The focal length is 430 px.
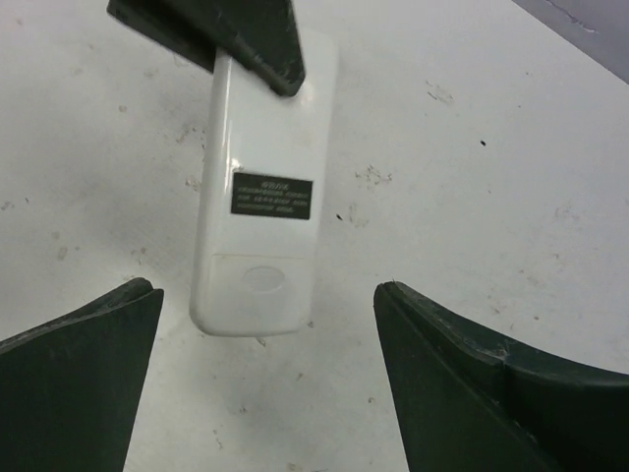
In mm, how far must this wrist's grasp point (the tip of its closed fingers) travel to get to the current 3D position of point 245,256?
27

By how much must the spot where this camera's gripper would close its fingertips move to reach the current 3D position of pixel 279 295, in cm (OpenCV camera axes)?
(0.2, 0.7, 3.1)

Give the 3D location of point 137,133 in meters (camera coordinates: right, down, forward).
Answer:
(-0.162, -0.094, 0.376)

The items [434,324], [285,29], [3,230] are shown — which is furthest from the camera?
[3,230]

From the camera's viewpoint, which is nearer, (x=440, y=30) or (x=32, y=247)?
(x=32, y=247)

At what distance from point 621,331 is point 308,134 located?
42.4 centimetres

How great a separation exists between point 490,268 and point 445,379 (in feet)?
1.190

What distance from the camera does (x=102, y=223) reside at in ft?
1.119

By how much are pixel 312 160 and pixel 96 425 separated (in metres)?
0.125

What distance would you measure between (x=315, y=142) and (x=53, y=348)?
0.130 metres

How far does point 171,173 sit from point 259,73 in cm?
23.5

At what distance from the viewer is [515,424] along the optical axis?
6.8 cm

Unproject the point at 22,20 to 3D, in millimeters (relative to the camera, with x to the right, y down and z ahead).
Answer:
(-282, -209, 382)

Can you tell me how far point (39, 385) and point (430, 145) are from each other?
44.2cm

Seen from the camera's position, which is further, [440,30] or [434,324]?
[440,30]

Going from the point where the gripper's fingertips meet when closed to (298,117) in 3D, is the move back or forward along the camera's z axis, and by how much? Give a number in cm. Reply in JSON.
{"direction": "forward", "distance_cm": 2.8}

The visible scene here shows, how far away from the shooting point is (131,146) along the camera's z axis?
1.215 ft

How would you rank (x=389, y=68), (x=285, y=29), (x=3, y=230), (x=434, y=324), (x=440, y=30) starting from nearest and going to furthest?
(x=434, y=324) < (x=285, y=29) < (x=3, y=230) < (x=389, y=68) < (x=440, y=30)

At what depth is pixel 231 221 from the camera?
0.167 metres

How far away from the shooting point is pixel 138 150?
371mm

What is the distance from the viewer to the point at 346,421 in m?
0.343

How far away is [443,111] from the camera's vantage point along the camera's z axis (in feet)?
1.577

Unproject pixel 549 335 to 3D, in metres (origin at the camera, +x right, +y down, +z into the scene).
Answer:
(0.220, 0.094, 0.421)

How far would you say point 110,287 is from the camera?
0.327m

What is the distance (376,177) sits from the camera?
42.9cm

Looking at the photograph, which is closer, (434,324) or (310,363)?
(434,324)

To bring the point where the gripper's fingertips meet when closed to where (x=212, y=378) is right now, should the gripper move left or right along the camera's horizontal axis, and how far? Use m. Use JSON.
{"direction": "left", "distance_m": 0.062}
